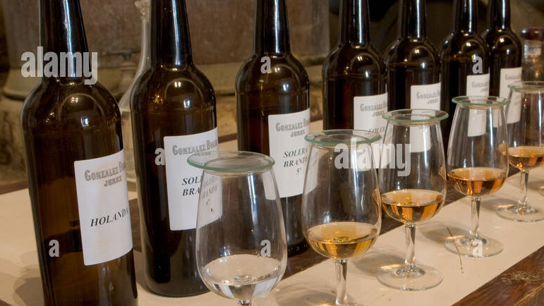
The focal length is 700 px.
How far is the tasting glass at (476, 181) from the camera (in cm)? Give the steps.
Edges: (479, 98), (474, 257)
Physical size ≈ 22.3 cm
Size in the image = √((479 - 474)² + (257 - 98)²) = 159 px
Distance from the camera = focal length × physical size / size in the image = 700 × 22.3 / 159 = 98.2 cm
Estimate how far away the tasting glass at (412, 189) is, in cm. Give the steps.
Edges: (413, 109), (411, 291)
Physical size ≈ 22.9 cm
Size in the image = √((413 - 411)² + (291 - 109)²) = 182 px
Distance from the camera = focal length × physical size / size in the image = 700 × 22.9 / 182 = 88.1 cm
